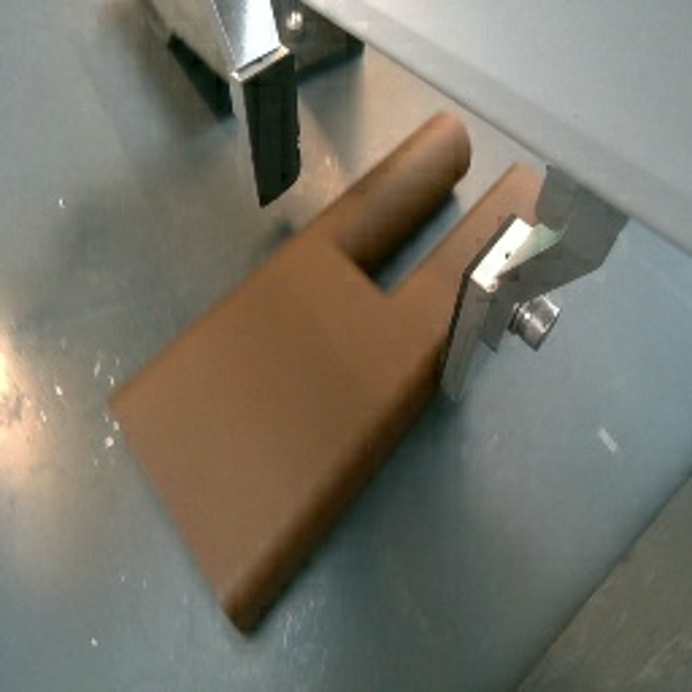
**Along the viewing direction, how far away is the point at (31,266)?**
0.164m

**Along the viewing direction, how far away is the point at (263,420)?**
0.120m

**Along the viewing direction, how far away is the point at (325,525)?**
0.114m

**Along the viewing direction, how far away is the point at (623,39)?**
0.052m

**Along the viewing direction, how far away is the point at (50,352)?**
0.147m

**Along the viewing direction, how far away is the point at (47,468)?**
0.129m

